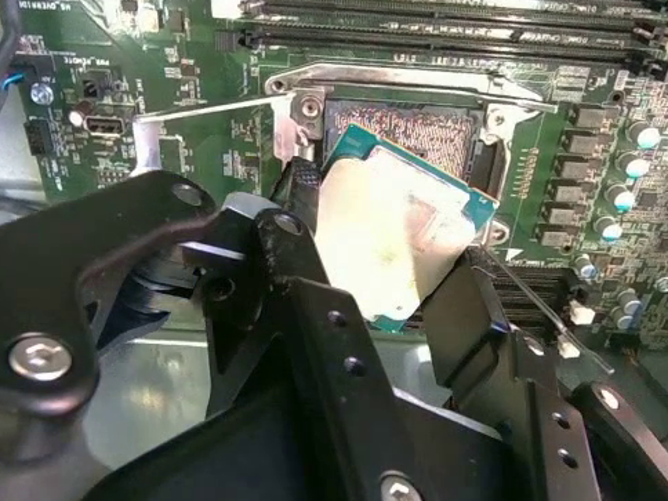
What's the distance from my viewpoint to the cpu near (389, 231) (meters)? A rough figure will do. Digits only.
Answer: 0.14
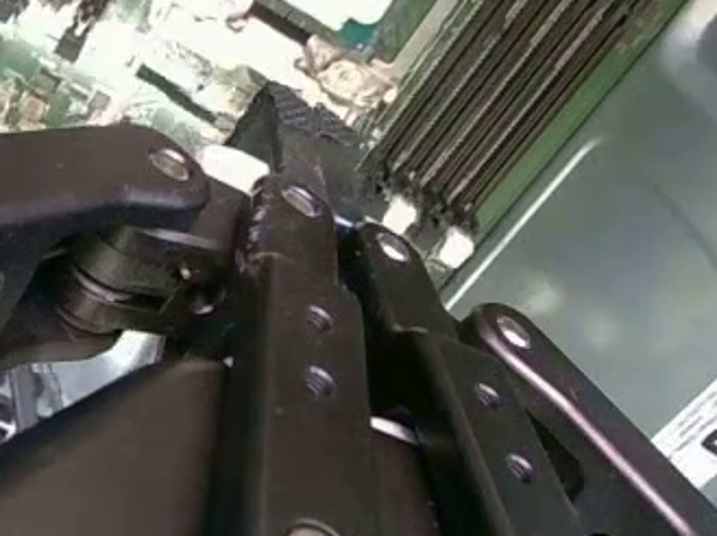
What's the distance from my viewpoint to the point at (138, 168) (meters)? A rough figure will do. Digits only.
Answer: 0.11
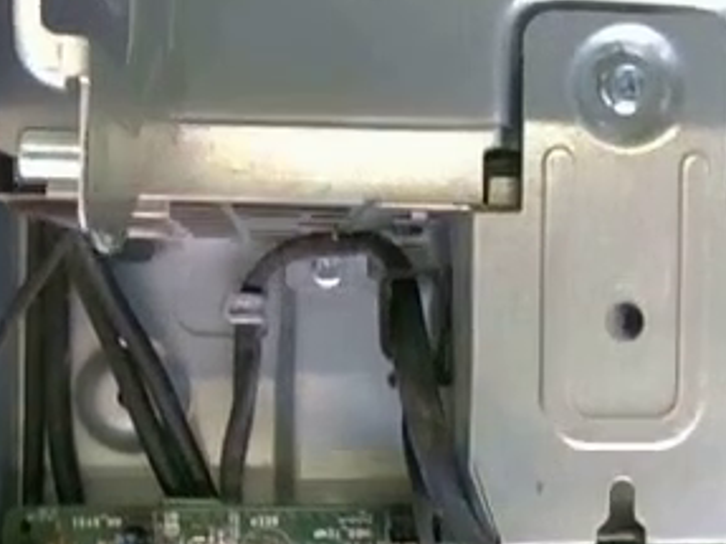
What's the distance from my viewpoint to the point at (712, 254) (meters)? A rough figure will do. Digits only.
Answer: 0.16
